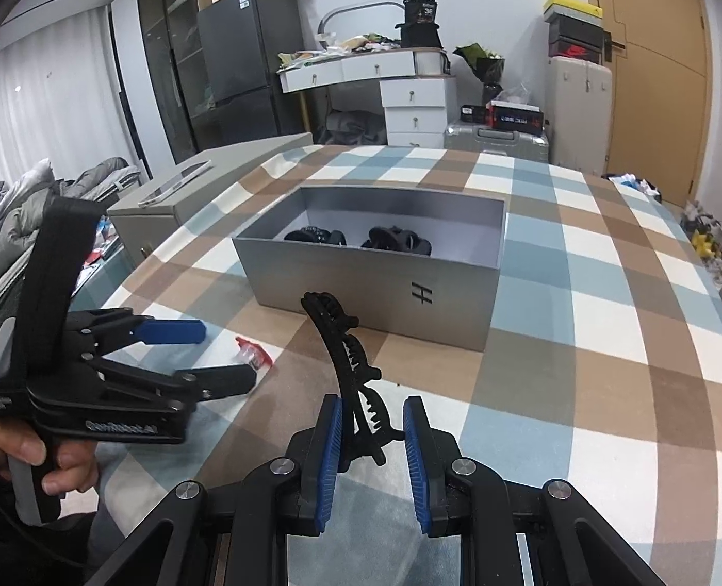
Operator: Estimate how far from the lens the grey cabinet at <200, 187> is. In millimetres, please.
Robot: Estimated at 443 mm.
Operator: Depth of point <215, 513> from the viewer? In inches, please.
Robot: The depth is 2.3 in.
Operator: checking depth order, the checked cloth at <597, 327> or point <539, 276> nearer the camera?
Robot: The checked cloth at <597, 327>, it seems.
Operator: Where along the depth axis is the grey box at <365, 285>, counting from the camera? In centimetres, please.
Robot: Roughly 19.5 cm from the viewpoint.
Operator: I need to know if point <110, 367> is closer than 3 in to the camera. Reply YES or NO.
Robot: NO.
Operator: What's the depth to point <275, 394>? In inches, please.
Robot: I'd say 7.4 in.
